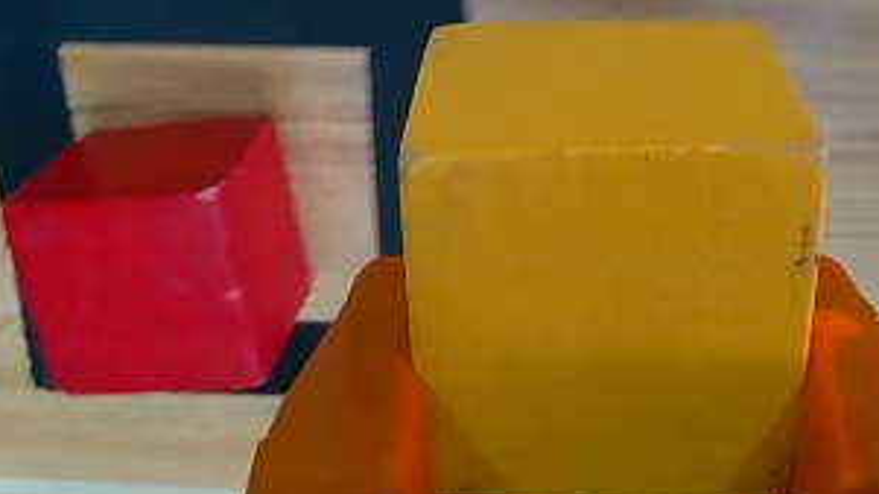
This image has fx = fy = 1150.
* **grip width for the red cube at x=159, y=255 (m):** 0.054
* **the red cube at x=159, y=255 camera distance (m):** 0.200
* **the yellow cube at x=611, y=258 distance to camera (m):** 0.110
